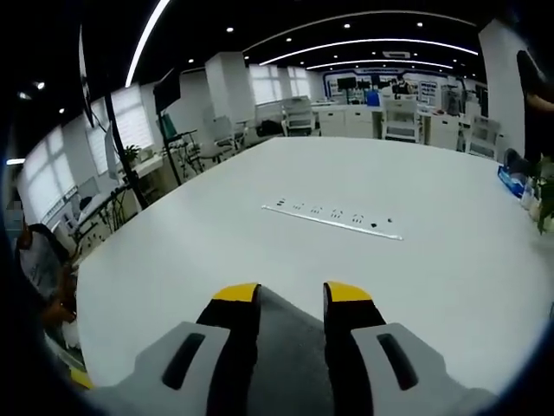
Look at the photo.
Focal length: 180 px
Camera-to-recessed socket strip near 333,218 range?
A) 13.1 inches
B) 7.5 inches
A)
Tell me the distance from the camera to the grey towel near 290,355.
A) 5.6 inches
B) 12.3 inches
A)
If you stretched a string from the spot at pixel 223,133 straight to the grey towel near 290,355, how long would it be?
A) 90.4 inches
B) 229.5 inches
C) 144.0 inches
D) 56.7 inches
C)
